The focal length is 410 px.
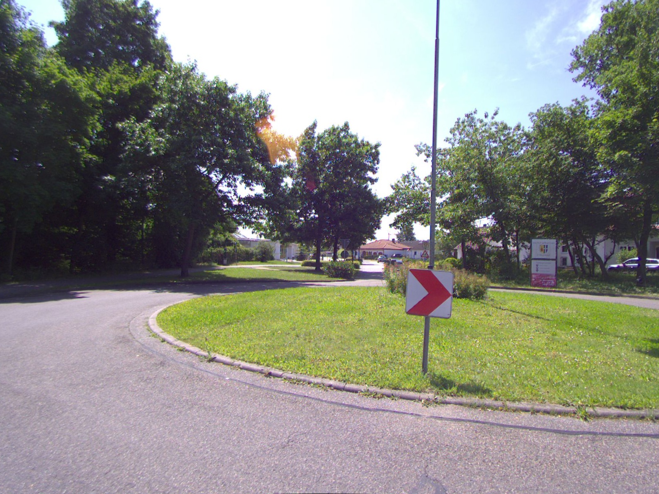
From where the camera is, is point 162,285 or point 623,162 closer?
point 162,285

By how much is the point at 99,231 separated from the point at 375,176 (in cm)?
2135

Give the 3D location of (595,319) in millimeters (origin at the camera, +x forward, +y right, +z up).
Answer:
(7750, 5042, -1322)

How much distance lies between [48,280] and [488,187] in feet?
86.4

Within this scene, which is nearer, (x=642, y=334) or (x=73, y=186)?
(x=642, y=334)

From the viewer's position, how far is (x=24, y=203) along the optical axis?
14.8 m

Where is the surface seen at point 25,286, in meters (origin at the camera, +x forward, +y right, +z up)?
(13.90, -10.54, -1.32)

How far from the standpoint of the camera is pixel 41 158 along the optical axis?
48.9ft

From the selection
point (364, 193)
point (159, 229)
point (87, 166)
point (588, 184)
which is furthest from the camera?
point (364, 193)

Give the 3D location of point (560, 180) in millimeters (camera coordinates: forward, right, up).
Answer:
(25429, 14374, 3997)

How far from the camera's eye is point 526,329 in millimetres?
6885

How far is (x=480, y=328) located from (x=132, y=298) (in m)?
9.26

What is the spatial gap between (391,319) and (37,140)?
1495cm

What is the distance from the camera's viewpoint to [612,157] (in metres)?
17.7

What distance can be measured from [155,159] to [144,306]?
1269 centimetres

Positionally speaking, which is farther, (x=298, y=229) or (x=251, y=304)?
(x=298, y=229)

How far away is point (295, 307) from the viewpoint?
867cm

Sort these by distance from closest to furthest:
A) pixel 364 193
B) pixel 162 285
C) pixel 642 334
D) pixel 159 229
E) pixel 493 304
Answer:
pixel 642 334, pixel 493 304, pixel 162 285, pixel 159 229, pixel 364 193

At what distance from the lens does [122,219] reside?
24.8 m

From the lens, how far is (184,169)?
762 inches

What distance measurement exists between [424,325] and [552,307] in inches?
151

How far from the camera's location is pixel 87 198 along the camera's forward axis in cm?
1888

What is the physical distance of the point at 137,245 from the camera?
27.7m
